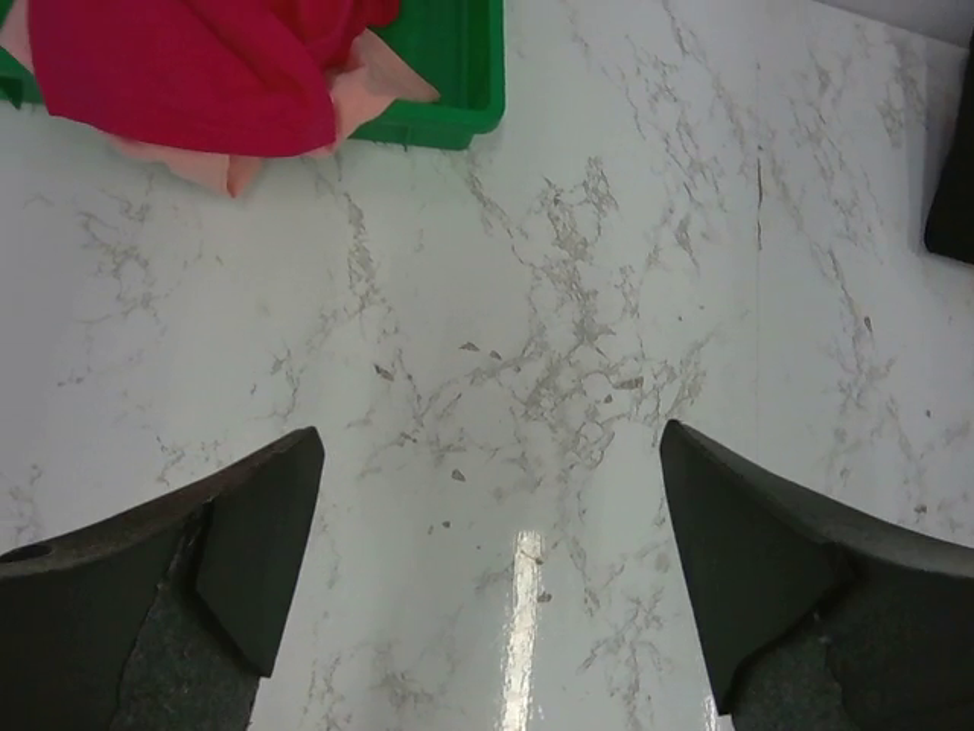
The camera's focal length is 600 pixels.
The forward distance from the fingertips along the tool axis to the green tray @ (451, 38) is 41.8 centimetres.
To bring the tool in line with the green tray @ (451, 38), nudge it left.
